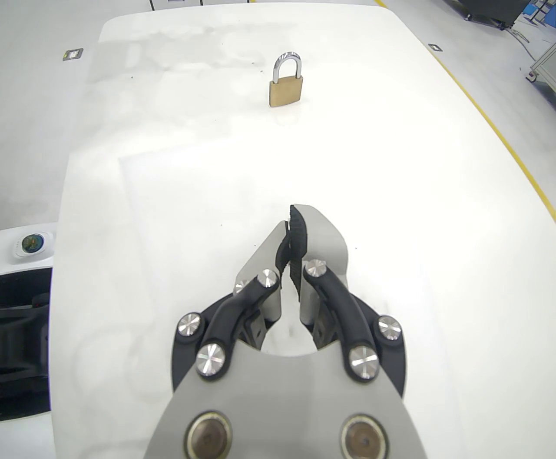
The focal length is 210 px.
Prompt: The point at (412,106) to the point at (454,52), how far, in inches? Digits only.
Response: 104.5

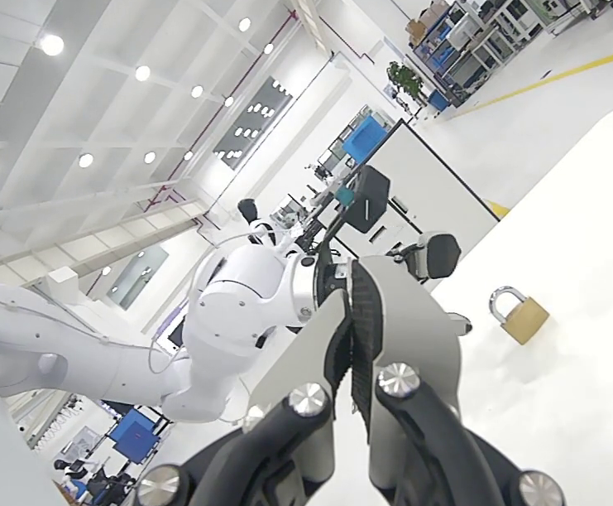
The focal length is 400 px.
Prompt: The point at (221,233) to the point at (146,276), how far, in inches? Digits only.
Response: 64.5

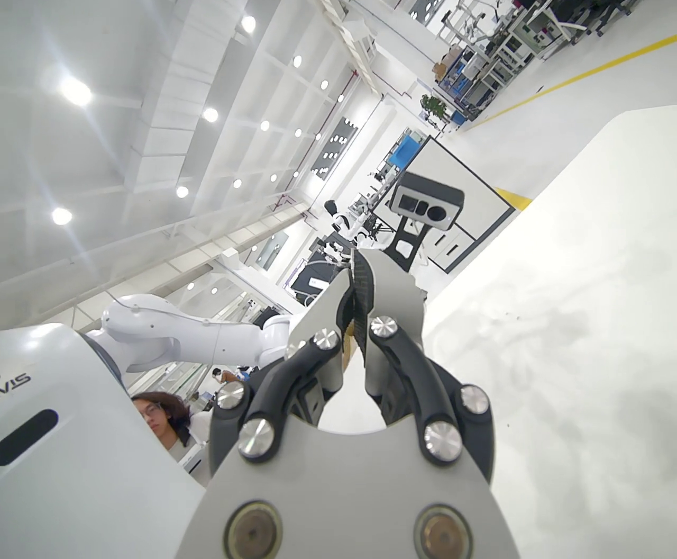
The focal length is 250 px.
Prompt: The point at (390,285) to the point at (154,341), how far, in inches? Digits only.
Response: 21.7

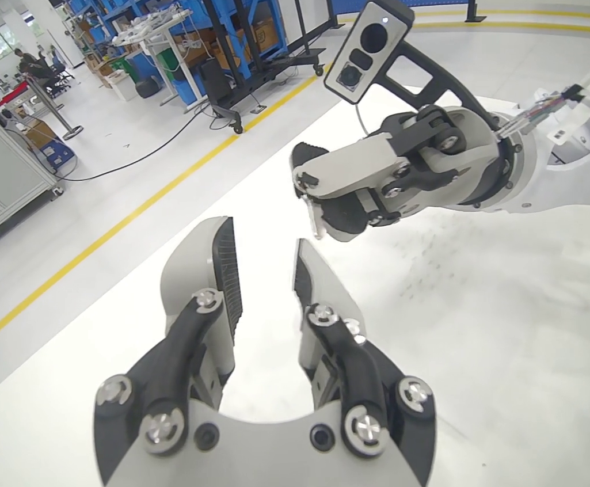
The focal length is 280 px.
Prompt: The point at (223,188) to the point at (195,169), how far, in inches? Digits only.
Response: 16.8

